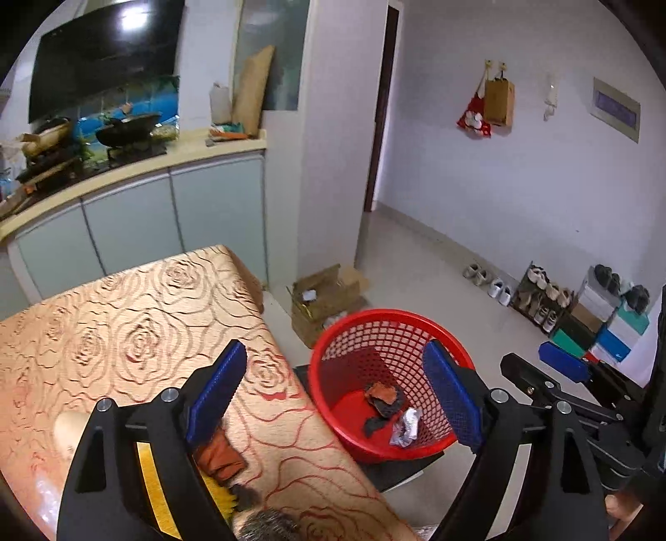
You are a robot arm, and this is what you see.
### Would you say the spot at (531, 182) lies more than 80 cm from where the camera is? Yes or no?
yes

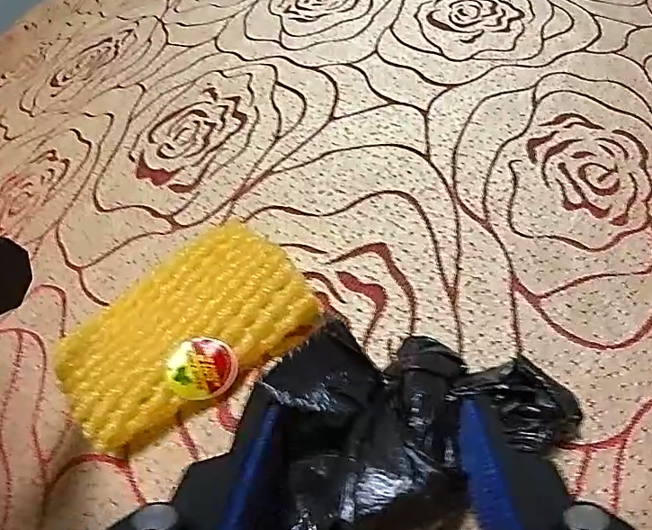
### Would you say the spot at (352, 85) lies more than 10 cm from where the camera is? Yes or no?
yes

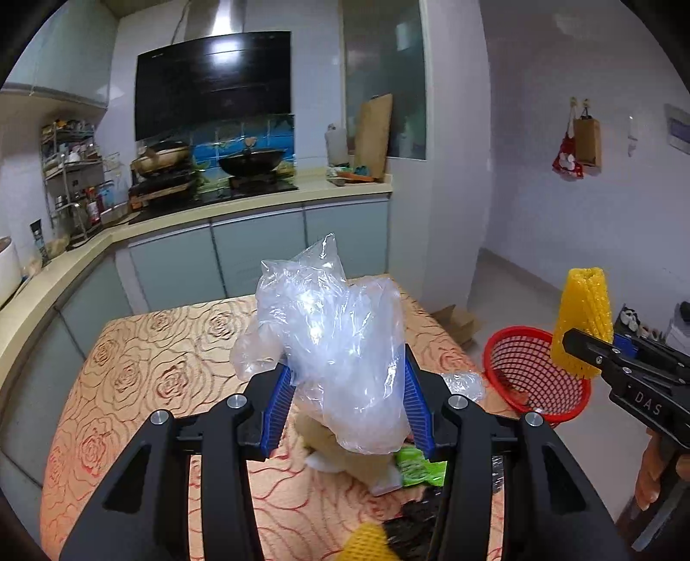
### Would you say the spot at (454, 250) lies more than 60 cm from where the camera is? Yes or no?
yes

